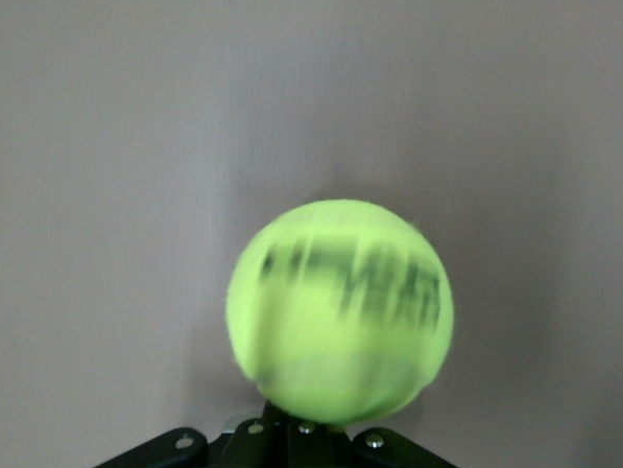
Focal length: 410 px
How far away from the viewer does point (489,15) sit? Give it in millimetres. Leave out the unit.
=> 140
Locate a ball with one point. Don't guess: give not visible if it isn't shown.
=> (339,312)
Compute the depth of point (73,401) in camera coordinates. Give it in millimetres. Leave out the unit.
=> 155
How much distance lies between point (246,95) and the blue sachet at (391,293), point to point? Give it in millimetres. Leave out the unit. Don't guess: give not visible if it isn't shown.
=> not visible
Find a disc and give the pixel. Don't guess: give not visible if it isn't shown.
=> not visible
